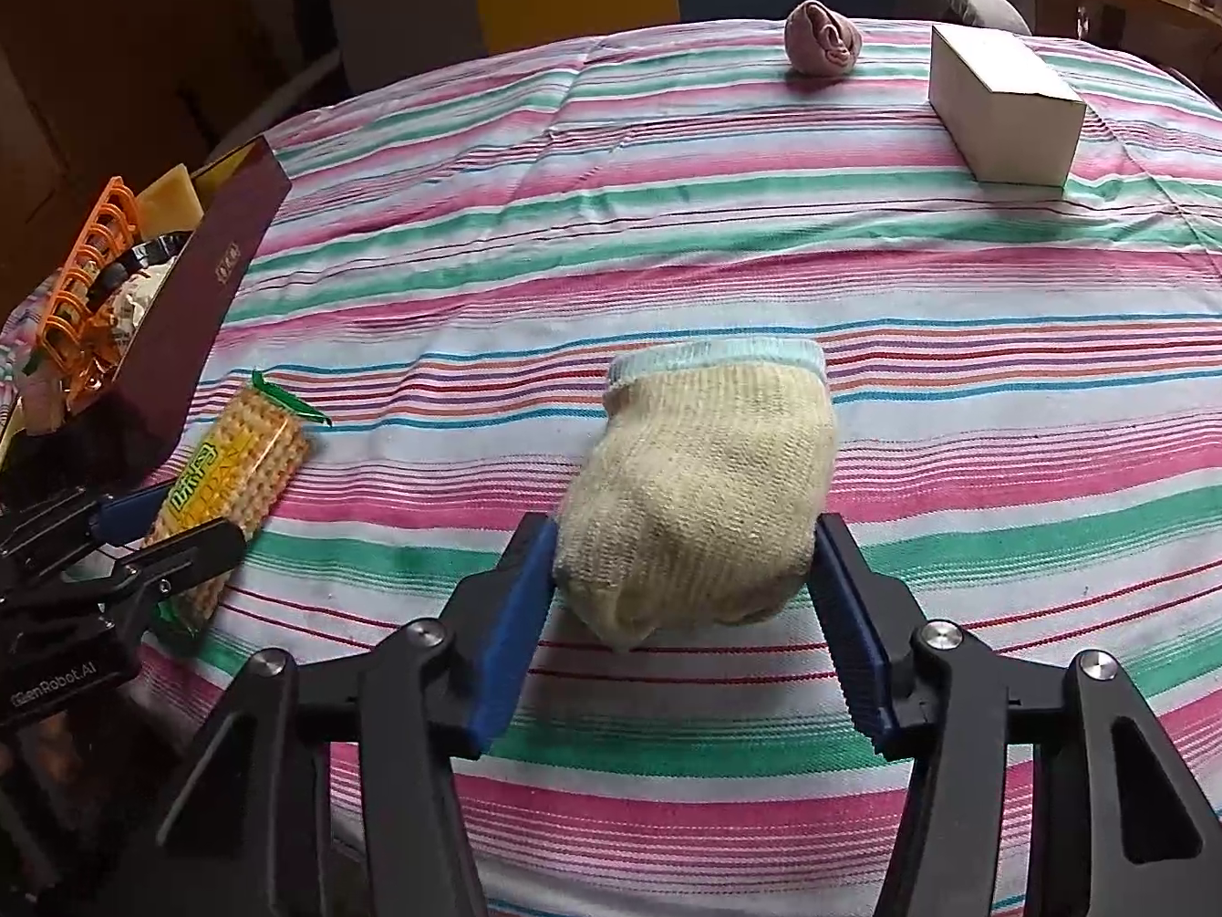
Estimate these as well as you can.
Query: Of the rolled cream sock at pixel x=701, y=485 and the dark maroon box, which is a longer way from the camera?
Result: the dark maroon box
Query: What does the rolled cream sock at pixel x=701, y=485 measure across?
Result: about 5.3 cm
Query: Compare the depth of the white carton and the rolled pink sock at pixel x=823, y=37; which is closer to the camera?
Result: the white carton
